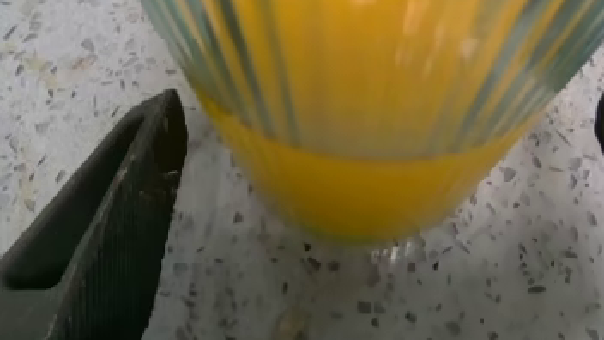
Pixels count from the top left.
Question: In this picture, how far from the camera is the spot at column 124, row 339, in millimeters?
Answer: 91 mm from the camera.

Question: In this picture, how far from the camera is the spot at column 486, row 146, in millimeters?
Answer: 83 mm from the camera.

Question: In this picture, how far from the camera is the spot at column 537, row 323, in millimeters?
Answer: 130 mm from the camera.

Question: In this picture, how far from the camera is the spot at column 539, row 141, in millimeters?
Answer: 147 mm from the camera.

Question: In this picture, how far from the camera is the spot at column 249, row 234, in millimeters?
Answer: 144 mm from the camera.

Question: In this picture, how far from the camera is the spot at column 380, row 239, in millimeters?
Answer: 134 mm from the camera.

